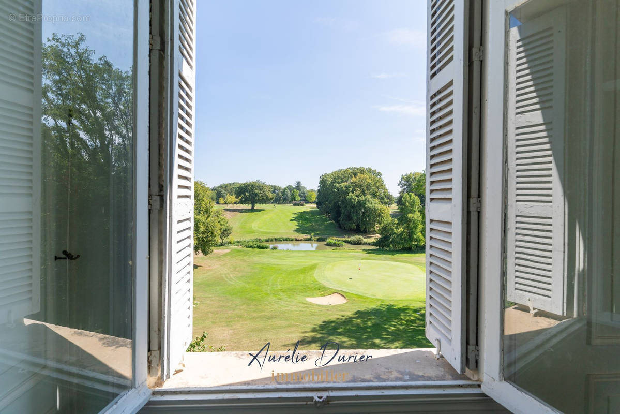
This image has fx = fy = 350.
* **length (the window sill):** 3.6 ft
* **depth at the window sill:** 4.0 ft
